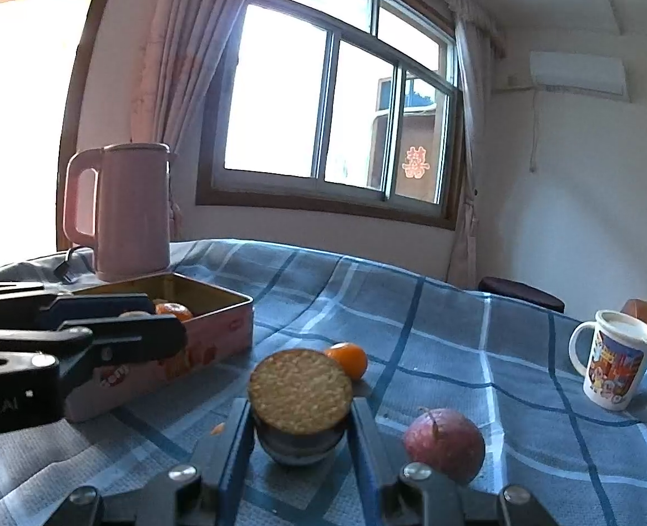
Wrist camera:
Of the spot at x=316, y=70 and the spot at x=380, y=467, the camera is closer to the spot at x=380, y=467.
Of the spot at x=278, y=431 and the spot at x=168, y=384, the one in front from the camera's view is the spot at x=278, y=431.
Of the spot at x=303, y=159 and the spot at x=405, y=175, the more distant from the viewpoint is the spot at x=405, y=175.
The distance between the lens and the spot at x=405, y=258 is 7.1 ft.
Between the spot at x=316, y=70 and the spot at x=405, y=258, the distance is 4.1 ft.
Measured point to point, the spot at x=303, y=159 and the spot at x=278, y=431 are 5.5 ft apart.
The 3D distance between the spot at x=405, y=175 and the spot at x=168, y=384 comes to 7.2 ft.
